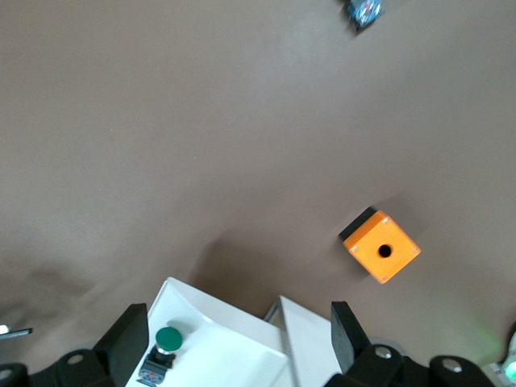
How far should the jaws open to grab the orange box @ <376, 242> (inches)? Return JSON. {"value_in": 3.9}
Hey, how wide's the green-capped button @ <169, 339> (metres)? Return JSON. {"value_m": 0.035}
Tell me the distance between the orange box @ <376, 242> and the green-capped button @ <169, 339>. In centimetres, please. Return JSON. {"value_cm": 31.6}
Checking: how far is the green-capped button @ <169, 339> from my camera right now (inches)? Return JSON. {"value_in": 16.6}
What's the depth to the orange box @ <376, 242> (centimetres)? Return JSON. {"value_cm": 44.1}
